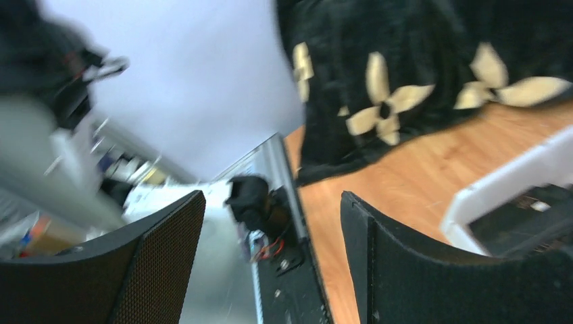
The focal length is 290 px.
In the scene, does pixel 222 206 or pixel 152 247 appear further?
pixel 222 206

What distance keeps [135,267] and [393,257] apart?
7.1 cm

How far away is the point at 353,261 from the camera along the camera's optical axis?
123mm

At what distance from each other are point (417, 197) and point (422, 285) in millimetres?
441

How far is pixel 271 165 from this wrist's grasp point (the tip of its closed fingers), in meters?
0.60

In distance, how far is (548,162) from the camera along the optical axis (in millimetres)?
328

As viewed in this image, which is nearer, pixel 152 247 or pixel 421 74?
pixel 152 247

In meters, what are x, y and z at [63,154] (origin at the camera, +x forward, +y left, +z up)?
(0.403, 0.309, 0.008)

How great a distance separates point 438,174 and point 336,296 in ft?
0.82

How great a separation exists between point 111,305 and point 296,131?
0.72 m

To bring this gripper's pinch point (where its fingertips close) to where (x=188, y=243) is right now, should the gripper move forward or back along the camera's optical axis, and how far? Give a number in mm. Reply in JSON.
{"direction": "back", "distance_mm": 26}

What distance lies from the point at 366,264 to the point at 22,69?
0.28 m

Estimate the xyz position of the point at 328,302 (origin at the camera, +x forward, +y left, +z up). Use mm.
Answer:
(451, -70, -221)

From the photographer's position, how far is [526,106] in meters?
0.44

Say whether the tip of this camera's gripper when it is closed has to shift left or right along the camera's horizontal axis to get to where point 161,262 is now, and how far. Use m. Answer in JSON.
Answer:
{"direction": "left", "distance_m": 0.035}

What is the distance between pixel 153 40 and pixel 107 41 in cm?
9.3

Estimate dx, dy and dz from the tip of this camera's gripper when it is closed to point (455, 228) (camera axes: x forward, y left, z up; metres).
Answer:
(0.213, -0.221, -0.066)

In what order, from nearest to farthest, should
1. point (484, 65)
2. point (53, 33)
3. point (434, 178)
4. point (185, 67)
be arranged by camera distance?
point (53, 33) < point (484, 65) < point (434, 178) < point (185, 67)

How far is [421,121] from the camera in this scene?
502 mm

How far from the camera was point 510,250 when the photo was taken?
1.075 ft

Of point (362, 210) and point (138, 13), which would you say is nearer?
point (362, 210)

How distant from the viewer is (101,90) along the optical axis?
677 millimetres

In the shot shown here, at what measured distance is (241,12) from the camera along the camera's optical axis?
0.62 m

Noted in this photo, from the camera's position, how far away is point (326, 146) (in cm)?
57.7

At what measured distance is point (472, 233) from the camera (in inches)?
14.27

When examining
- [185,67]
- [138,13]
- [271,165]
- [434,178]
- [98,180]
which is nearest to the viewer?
[434,178]

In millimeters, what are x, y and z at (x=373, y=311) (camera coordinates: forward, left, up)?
(96, -30, -50)
